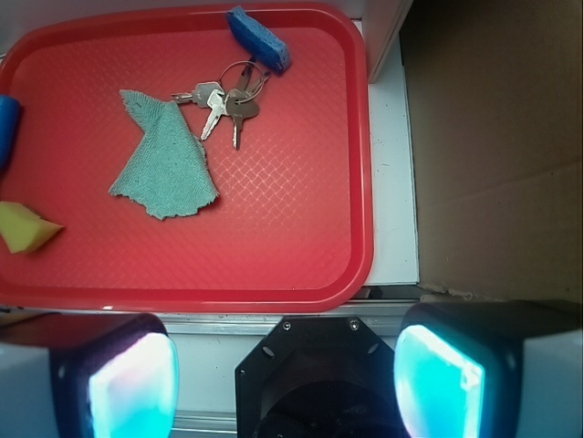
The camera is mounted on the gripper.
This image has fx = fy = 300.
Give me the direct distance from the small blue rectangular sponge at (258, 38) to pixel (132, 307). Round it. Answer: 29 cm
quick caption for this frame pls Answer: A wrist or gripper camera looks down at a red tray holding a bunch of keys, a green cloth and a few small blue and yellow items.
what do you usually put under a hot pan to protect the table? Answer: A trivet
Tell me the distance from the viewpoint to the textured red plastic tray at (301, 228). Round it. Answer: 30 cm
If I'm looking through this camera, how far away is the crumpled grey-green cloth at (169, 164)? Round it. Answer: 31 cm
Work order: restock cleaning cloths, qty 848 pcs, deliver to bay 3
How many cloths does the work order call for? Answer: It calls for 848 pcs.
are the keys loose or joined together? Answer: They're joined together on a metal ring.
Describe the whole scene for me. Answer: A red tray with a textured base sits on a pale surface, with keys on a ring, a teal-green cloth, two blue objects and a yellow-green piece on it. Brown cardboard-like material is on the right. Along the bottom edge are black gripper parts with two glowing, bluish fingertips.
